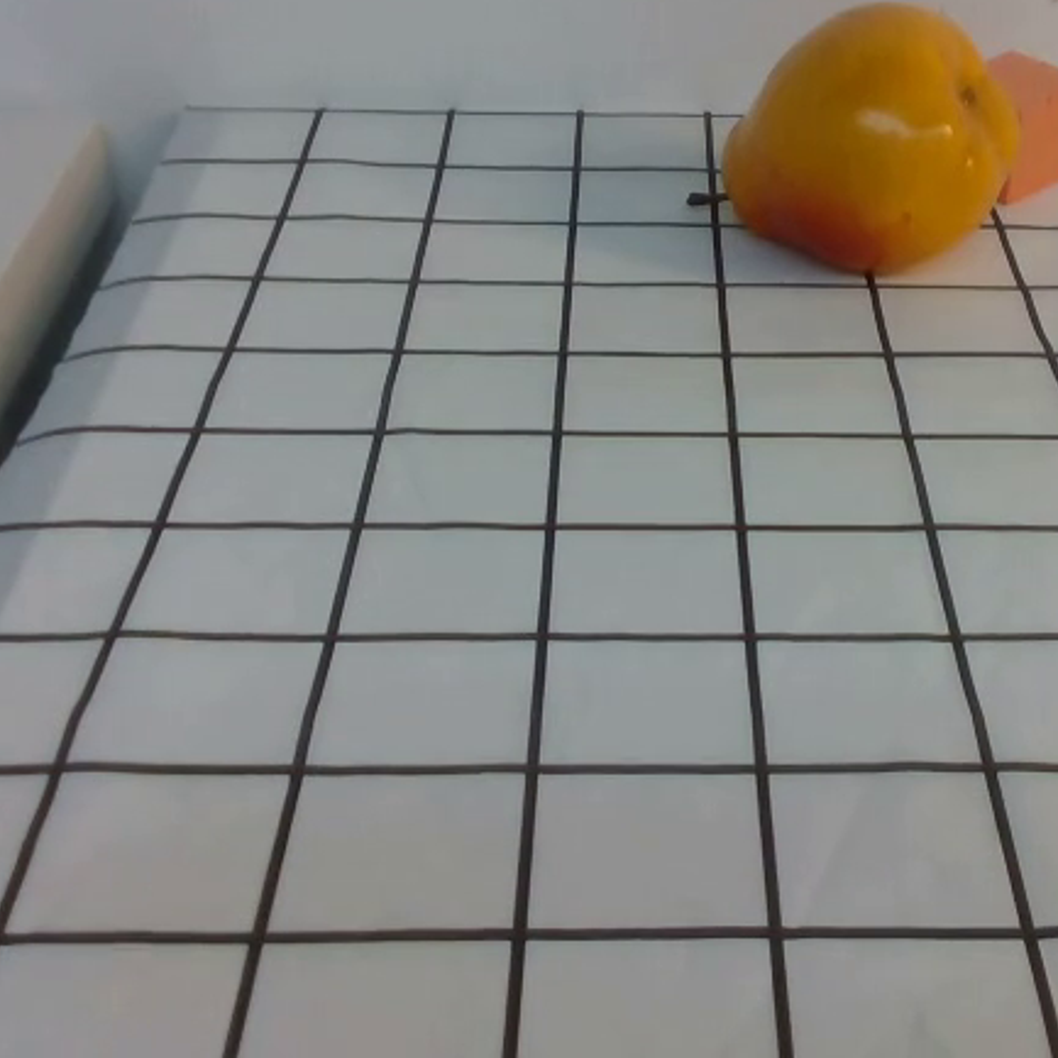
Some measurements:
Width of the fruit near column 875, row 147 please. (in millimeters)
~75 mm
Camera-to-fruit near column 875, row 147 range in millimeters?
~420 mm
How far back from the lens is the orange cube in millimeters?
~482 mm
